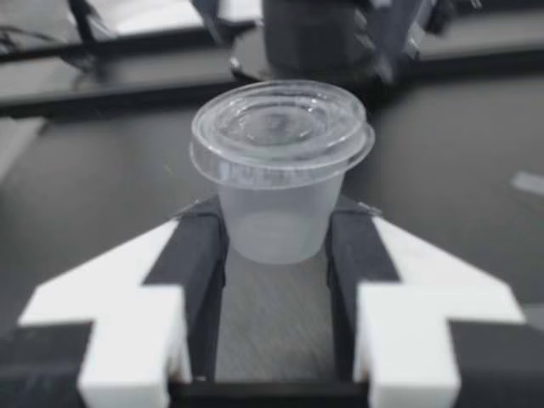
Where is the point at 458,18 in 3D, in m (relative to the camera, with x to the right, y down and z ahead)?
(0.235, -0.241, 0.671)

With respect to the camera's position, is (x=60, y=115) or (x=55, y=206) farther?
(x=60, y=115)

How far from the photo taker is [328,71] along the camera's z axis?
541 millimetres

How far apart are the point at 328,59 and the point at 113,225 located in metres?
0.266

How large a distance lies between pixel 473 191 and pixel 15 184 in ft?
1.330

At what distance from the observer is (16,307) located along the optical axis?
373 mm

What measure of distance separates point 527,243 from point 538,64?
0.289 m

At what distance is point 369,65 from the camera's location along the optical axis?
1.759 ft

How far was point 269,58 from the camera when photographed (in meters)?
0.579

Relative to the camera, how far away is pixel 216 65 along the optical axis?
67.4cm

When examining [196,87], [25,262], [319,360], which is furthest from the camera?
[196,87]

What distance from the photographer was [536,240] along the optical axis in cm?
36.2

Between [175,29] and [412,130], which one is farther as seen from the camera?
[175,29]

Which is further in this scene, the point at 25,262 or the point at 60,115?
the point at 60,115

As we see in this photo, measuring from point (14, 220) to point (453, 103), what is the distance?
41.6cm

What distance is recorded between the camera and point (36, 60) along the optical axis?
2.595 ft

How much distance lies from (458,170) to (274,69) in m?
0.230

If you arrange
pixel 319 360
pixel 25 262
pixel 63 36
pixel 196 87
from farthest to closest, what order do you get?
1. pixel 63 36
2. pixel 196 87
3. pixel 25 262
4. pixel 319 360

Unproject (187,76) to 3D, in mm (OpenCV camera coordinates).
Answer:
(-99, -163, 654)

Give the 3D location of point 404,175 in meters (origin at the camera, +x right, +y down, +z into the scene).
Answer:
(0.110, -0.030, 0.441)

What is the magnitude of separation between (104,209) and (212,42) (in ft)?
1.228

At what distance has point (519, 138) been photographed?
463 millimetres

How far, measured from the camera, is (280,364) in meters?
0.308
